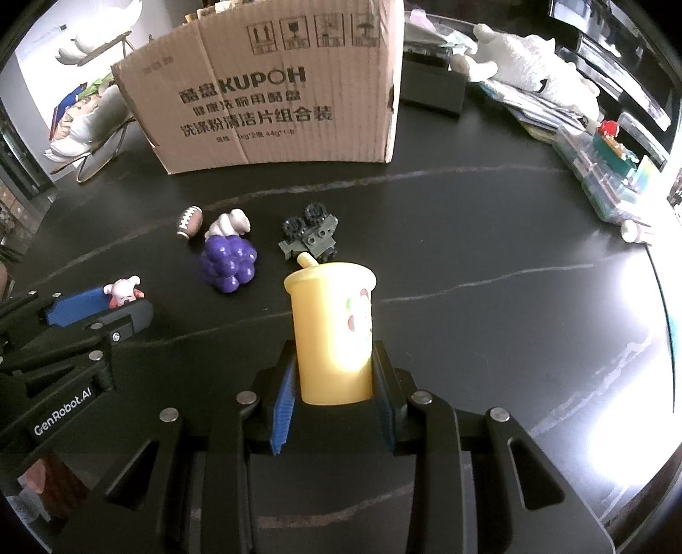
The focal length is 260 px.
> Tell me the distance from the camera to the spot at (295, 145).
20.2 cm.
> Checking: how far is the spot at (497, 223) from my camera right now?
18.0 cm.
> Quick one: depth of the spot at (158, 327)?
16.0 cm.
